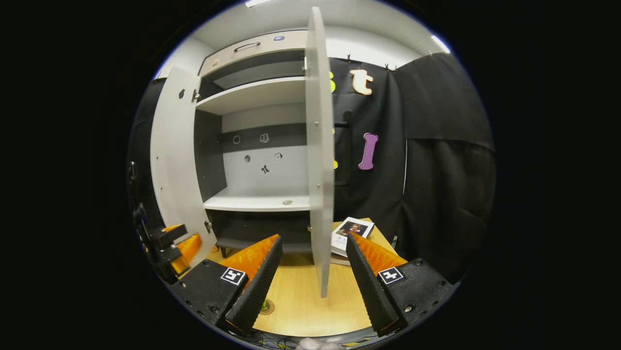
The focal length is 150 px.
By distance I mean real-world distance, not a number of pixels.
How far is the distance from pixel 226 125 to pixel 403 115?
135.5 centimetres

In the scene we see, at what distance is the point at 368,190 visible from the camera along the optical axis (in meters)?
1.154

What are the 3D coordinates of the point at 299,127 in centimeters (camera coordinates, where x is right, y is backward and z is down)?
(-5.5, -65.7, -32.7)

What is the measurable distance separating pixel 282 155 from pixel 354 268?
67.4 cm

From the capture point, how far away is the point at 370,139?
3.360 feet

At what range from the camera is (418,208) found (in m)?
0.938

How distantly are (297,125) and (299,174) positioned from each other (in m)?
0.279

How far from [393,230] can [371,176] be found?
26.66 inches

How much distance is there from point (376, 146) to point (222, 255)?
1.344 meters

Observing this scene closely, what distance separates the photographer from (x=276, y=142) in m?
0.682

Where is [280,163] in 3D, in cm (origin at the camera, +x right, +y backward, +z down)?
(-15.3, -71.8, -13.1)

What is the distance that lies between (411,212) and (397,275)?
1.266 m

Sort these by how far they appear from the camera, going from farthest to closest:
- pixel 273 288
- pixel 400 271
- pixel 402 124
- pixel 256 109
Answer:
1. pixel 402 124
2. pixel 256 109
3. pixel 273 288
4. pixel 400 271

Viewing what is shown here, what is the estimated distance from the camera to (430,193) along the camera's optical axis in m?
0.822

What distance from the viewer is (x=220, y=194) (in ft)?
2.129

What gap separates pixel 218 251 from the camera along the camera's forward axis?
60.8cm

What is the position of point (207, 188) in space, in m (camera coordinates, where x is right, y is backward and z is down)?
(-0.501, -0.579, 0.012)

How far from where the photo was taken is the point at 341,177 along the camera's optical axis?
1.099 m

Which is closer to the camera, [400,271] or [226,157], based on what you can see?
[400,271]

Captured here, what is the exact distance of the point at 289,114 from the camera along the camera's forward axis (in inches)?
24.87

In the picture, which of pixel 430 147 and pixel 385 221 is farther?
pixel 385 221

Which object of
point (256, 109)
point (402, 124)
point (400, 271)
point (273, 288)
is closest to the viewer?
point (400, 271)

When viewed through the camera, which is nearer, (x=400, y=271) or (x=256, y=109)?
(x=400, y=271)
